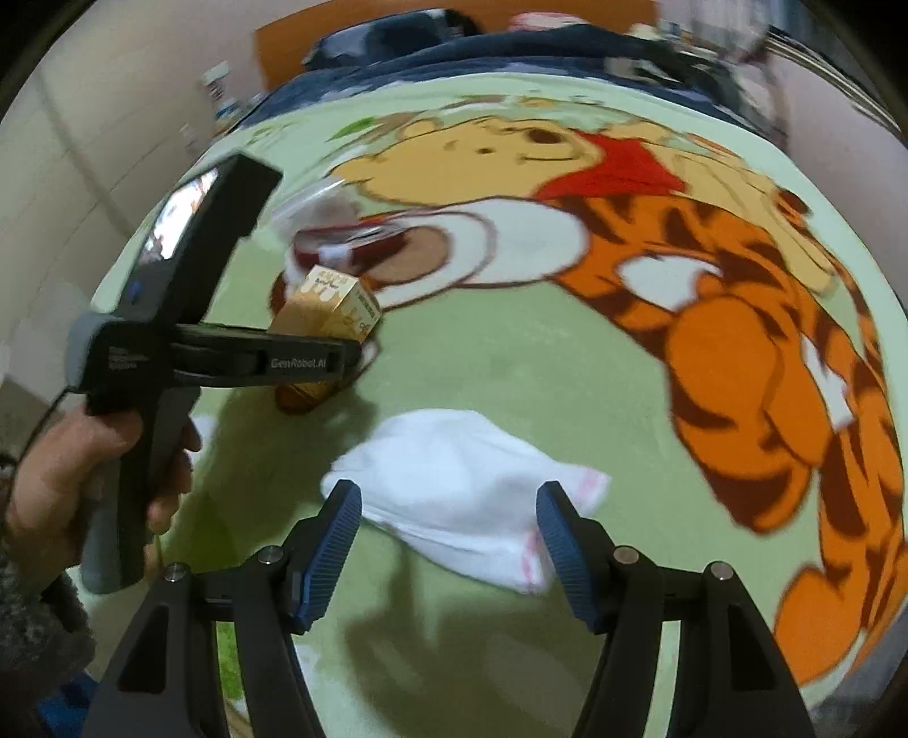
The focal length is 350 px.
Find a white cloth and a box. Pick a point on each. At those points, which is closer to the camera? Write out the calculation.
White cloth: at (442, 480), depth ≈ 15.3 cm
Box: at (332, 306), depth ≈ 20.5 cm
Compare the depths: 15.3 < 20.5
Closer: white cloth
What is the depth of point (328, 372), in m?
0.160
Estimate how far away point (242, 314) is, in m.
0.285
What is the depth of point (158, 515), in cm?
11.5
